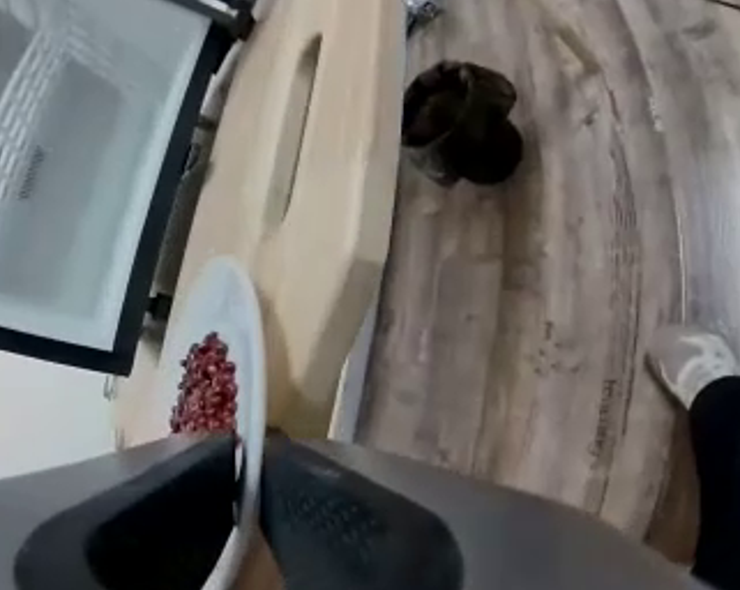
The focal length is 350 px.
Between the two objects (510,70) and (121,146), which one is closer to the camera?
(121,146)

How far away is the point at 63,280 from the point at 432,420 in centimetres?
84.3

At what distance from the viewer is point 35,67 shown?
0.216 meters

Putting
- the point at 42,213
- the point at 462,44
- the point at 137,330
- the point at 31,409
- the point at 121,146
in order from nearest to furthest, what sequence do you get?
the point at 137,330
the point at 42,213
the point at 121,146
the point at 31,409
the point at 462,44

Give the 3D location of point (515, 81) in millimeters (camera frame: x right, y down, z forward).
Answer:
(439, -571, 901)

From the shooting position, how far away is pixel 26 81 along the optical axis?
0.206 meters

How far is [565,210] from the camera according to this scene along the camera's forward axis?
0.778 m

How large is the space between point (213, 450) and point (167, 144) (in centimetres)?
30.0

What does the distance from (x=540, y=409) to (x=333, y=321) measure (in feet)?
2.486

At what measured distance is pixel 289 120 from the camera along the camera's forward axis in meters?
0.178

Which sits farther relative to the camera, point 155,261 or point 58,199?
point 58,199

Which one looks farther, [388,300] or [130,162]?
[388,300]

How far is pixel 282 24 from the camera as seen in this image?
22.2cm

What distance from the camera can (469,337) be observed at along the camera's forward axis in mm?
876

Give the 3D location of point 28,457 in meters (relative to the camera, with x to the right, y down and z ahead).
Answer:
(-0.967, 0.543, 0.679)

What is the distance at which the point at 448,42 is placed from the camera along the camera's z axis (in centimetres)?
107.8

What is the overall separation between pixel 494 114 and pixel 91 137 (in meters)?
0.823

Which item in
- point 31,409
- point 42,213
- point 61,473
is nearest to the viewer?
point 61,473

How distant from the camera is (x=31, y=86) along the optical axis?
22.2 cm

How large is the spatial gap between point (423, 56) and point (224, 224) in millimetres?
1268

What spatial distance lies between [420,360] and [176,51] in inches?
33.97

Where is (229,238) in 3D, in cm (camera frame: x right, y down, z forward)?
(-8.7, -3.5, 20.4)

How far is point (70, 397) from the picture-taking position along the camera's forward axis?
76.8 cm
